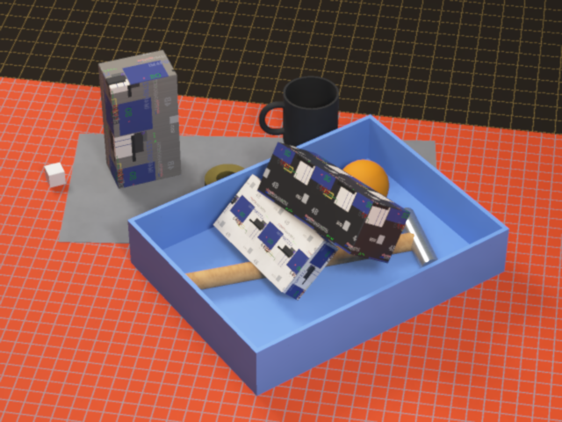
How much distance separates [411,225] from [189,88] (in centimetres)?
182.3

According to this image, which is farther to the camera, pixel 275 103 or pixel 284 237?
pixel 275 103

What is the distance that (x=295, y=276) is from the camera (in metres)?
2.267

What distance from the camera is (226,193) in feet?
7.837

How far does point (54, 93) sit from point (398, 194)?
56.1 cm

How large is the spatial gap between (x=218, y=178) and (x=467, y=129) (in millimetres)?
385

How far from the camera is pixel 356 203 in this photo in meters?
2.202

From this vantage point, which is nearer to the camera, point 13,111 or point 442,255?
point 442,255

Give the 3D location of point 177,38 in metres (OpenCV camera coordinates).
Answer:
(-0.251, -0.420, 4.284)

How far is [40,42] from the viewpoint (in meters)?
4.269

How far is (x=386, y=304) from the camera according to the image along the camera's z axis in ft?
7.314

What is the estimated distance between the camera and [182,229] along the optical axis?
7.793 ft

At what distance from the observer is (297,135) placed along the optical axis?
2518 mm

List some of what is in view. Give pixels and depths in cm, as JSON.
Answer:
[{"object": "block", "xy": [54, 175], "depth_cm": 246.9}]

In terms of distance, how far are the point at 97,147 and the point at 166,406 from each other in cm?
52.7

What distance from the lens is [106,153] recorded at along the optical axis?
2.500 metres

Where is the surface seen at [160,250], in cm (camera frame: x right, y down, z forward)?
(-15.6, 5.0, 226.6)

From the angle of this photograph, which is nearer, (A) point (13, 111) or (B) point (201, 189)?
(B) point (201, 189)
